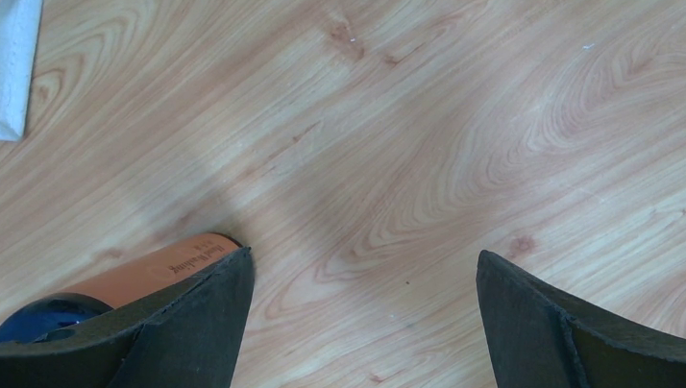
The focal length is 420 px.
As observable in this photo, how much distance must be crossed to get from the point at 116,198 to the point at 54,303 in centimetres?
13.9

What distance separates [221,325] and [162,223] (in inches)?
7.50

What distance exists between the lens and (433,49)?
253mm

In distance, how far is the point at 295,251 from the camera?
27.5 cm

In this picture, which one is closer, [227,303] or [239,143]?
[227,303]

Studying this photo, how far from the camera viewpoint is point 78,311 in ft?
0.515

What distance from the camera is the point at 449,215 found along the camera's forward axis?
0.854 feet

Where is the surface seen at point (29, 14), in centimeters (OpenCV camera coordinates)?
(-19.9, -11.4, 27.9)

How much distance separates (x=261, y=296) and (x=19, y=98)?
20.3 cm

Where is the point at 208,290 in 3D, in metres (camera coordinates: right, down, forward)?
(-0.034, 0.025, 0.107)

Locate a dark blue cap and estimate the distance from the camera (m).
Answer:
[47, 314], 0.158 m

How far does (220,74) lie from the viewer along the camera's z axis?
0.271m

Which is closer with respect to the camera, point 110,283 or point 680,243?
point 110,283

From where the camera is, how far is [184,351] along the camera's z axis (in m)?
0.094

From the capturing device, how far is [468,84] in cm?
25.2

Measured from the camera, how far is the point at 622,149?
244 mm

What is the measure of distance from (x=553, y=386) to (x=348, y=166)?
0.638 ft
